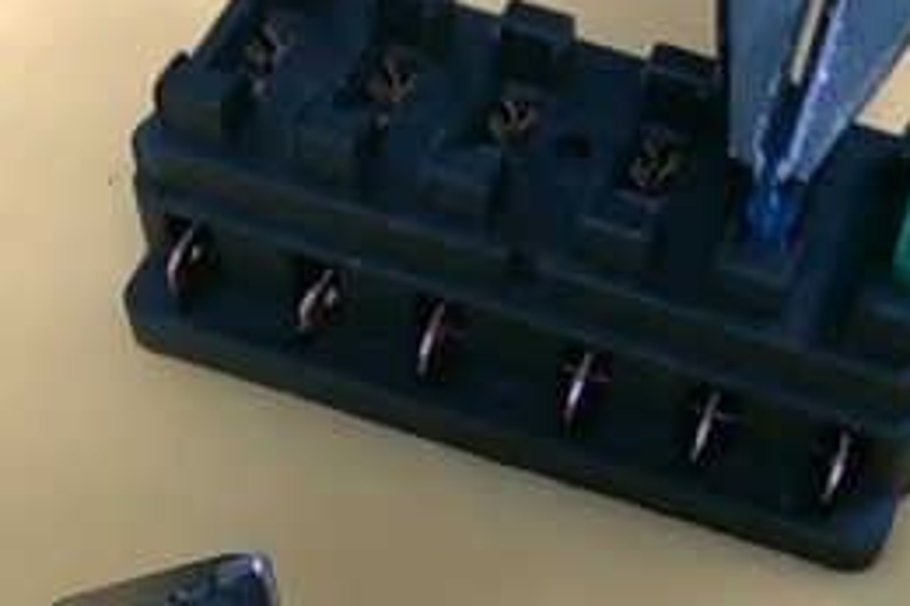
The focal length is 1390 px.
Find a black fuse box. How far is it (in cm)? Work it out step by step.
Pixel: (446, 222)
Opposite edges: (510, 464), (637, 60)
Apparent size = √((637 − 510)² + (464 − 60)²) = 423 px
Physical size ≈ 4.6 cm
Depth = focal length × physical size ÷ apparent size = 1390 × 4.6 ÷ 423 = 15.1 cm
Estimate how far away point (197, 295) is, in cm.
15.7
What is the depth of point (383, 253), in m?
0.15
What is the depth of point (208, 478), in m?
0.15
